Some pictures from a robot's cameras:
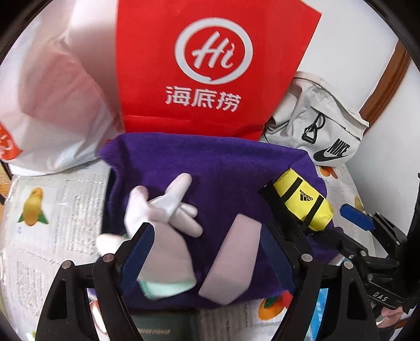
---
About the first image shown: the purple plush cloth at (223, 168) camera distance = 10 inches
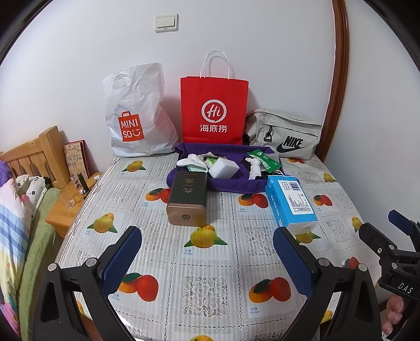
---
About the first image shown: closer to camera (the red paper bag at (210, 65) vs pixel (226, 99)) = The red paper bag at (210, 65)
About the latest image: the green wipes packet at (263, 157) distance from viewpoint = 19 inches
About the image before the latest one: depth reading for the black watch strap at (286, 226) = 8 inches
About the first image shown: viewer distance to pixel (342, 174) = 14 inches
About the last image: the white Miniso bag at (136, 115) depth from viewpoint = 17 inches
